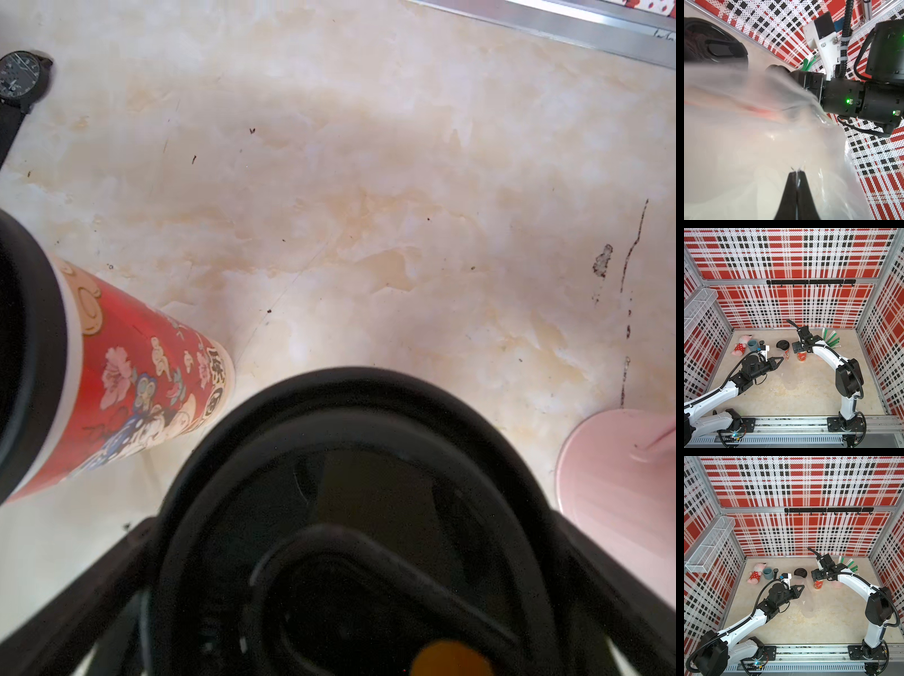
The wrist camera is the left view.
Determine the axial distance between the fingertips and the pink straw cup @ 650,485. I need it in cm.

Something like 5.6 cm.

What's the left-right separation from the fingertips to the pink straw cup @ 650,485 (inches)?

It comes to 5.1 in to the right.

